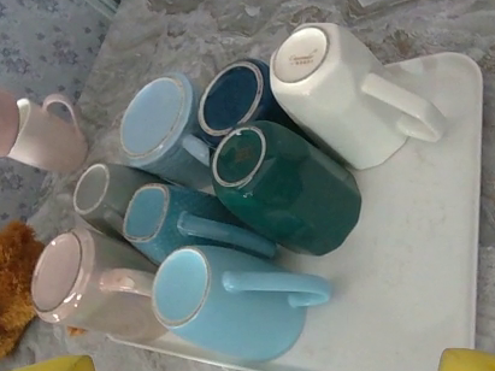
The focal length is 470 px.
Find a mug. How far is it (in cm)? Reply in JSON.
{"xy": [224, 299], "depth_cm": 31.7}
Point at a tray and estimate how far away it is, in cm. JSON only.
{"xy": [402, 271], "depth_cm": 34.7}
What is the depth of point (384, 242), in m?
0.363
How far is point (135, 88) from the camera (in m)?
0.672
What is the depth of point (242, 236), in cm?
37.4
